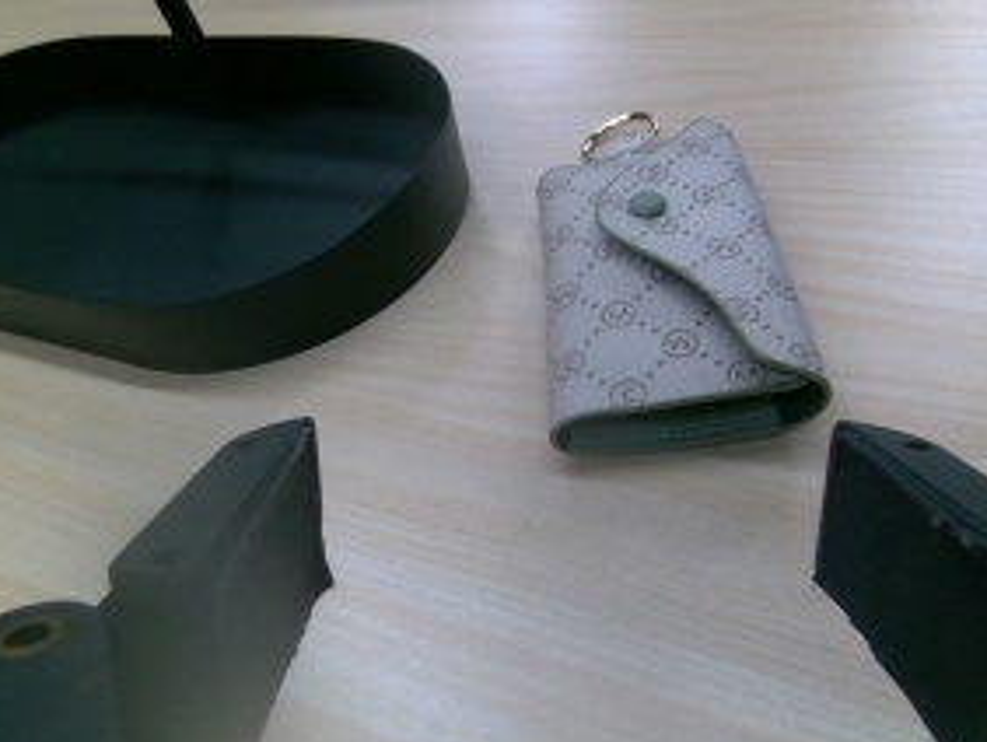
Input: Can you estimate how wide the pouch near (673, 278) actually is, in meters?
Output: Somewhere near 0.062 meters.
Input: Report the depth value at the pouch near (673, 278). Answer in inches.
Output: 7.6 inches, roughly.
